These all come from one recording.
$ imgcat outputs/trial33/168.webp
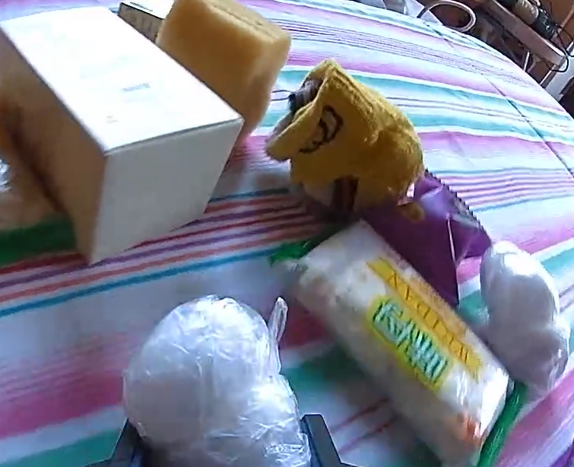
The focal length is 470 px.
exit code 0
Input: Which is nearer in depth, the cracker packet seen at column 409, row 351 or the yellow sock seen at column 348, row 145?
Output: The cracker packet.
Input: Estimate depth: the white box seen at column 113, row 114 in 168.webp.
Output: 12.8 cm.
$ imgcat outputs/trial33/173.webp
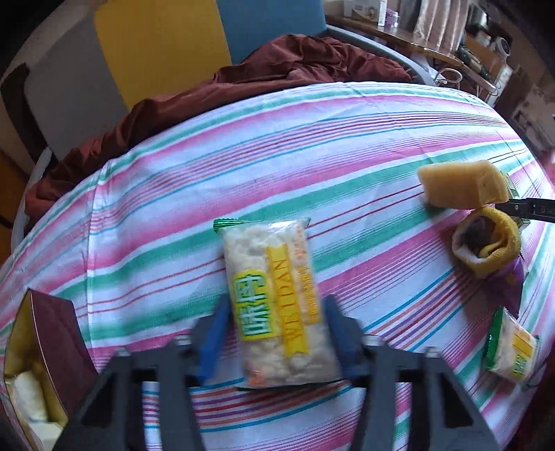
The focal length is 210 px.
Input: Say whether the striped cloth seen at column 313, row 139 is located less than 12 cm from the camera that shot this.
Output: No.
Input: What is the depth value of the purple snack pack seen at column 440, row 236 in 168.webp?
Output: 19.3 cm.
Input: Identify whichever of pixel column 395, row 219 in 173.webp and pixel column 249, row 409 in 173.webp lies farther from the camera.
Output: Pixel column 395, row 219 in 173.webp.
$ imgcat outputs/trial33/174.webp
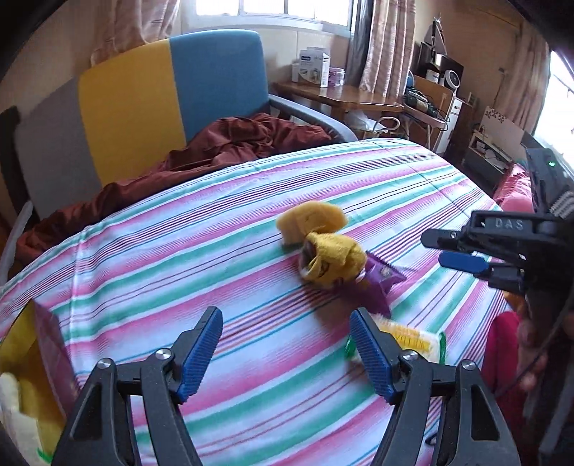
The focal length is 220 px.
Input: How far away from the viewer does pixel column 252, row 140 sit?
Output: 53.4 cm.
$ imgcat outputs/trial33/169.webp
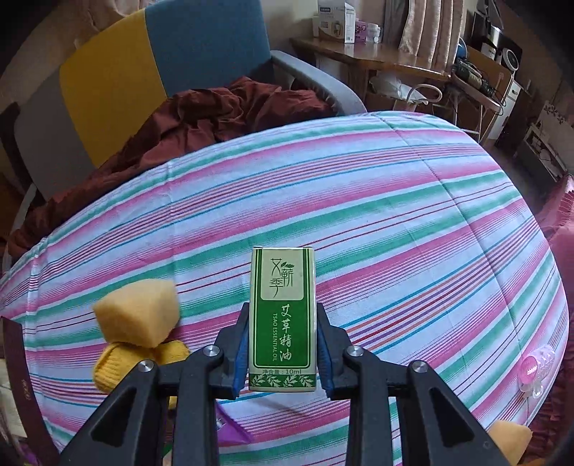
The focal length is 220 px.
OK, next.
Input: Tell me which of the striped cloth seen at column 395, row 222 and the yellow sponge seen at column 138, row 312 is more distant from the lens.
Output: The striped cloth.
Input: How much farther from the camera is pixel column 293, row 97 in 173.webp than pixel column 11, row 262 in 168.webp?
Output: 9.8 cm.
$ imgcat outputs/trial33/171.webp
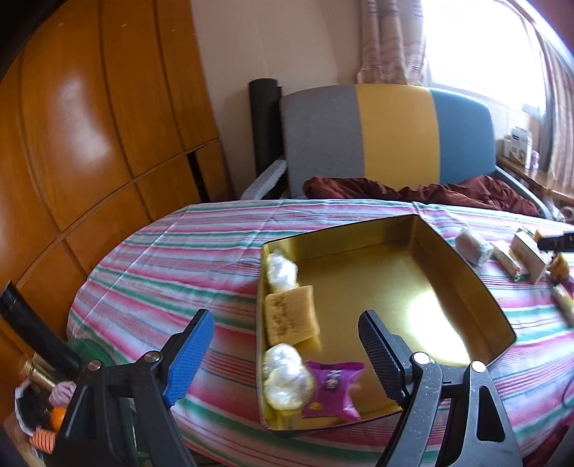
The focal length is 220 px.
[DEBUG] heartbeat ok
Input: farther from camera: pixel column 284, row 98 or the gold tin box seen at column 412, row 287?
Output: Pixel column 284, row 98.
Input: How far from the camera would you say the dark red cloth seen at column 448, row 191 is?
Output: 45.0 cm.
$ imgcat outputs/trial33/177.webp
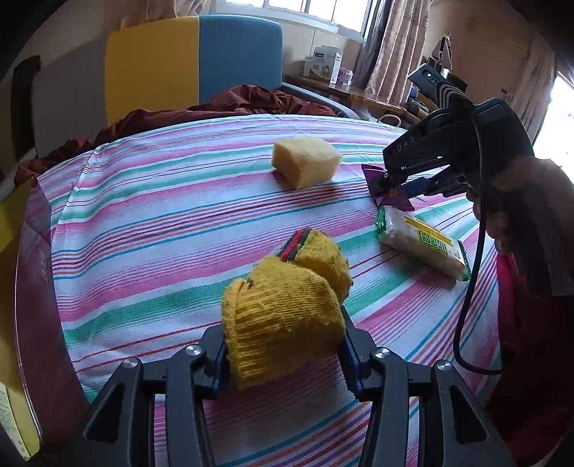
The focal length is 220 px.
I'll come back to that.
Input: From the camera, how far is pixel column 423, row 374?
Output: 6.1 cm.
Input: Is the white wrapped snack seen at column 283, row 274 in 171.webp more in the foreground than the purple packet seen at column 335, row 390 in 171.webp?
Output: No.
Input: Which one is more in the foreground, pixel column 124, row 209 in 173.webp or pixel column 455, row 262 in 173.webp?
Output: Pixel column 455, row 262 in 173.webp.
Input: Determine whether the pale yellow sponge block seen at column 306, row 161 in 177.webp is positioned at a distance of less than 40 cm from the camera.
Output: Yes.
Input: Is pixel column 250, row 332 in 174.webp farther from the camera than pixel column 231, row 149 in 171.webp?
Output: No.
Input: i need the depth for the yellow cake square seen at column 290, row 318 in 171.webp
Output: 24.7 cm.
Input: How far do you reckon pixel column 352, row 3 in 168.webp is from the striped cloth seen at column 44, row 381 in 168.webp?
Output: 50.8 cm.
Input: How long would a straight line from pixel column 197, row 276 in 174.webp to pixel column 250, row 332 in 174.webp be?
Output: 8.9 cm.
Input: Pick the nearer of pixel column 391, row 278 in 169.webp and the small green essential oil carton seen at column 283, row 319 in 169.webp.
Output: The small green essential oil carton seen at column 283, row 319 in 169.webp.
